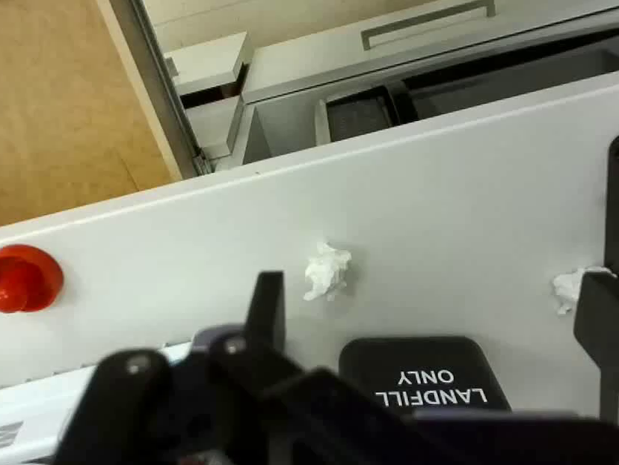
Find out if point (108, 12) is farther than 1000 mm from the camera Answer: no
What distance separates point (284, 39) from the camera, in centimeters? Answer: Looks like 131.7 cm.
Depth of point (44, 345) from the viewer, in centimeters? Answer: The camera is 63.4 cm from point (44, 345).
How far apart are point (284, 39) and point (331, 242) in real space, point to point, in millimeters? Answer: About 880 mm.
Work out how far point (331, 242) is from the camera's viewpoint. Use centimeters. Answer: That's 58.2 cm.
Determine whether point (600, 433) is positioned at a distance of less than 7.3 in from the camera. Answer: yes
